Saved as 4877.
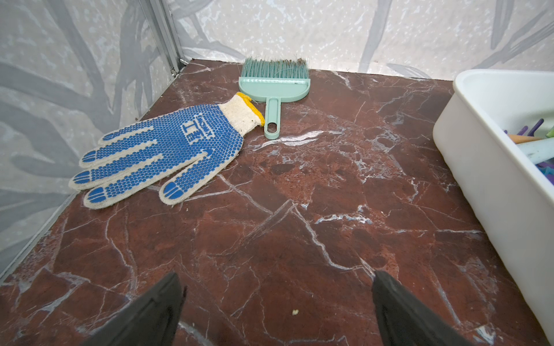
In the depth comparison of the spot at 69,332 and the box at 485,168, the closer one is the spot at 69,332.
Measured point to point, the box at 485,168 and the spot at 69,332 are 35.1 cm apart.
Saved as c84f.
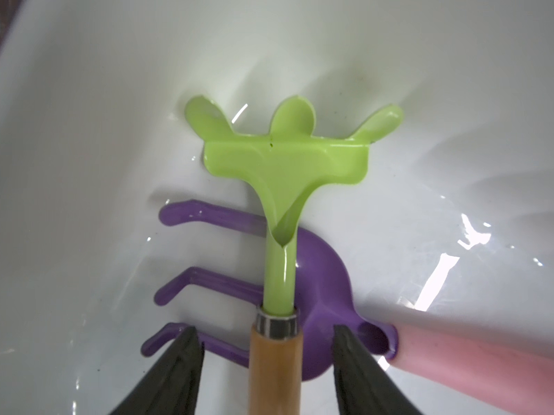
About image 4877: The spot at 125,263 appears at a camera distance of 16.3 cm.
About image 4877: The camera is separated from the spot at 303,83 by 32.2 cm.
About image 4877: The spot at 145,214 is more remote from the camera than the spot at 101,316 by 4.7 cm.
